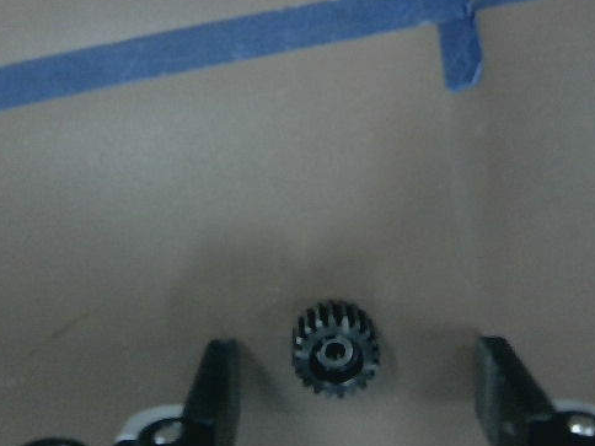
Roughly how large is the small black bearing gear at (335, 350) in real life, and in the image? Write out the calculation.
Actual span ~ 2.4 cm
Edge pixels: (335, 301), (335, 396)
Apparent span = 396 - 301 = 95 px
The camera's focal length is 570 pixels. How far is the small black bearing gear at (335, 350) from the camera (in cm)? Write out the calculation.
Distance = focal length * actual span / apparent span = 570 * 2.4 / 95 = 14.4 cm
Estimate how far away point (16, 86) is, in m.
0.137
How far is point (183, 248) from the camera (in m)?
0.146
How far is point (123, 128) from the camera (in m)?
0.140
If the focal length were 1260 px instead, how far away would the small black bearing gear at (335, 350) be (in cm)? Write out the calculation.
Distance = focal length * actual span / apparent span = 1260 * 2.4 / 95 = 31.8 cm
